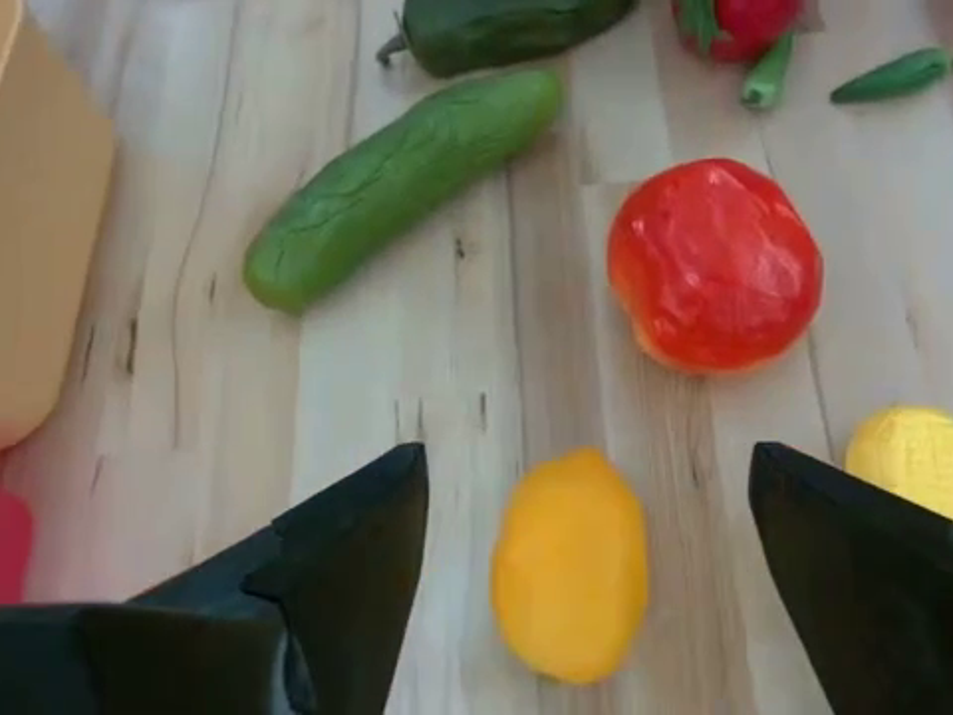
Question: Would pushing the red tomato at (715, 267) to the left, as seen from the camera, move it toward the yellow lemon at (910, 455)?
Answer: no

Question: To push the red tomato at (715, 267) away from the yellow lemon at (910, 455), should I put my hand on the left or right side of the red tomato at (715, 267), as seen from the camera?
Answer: right

